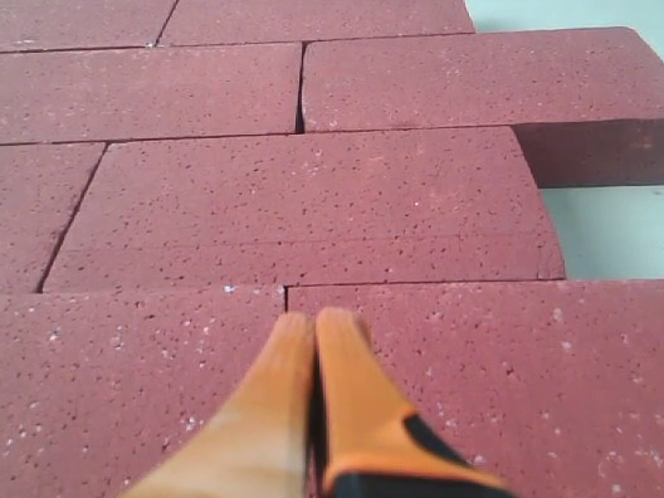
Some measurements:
The brick at (601, 115) lies roughly 30.3 cm from the fingertips.
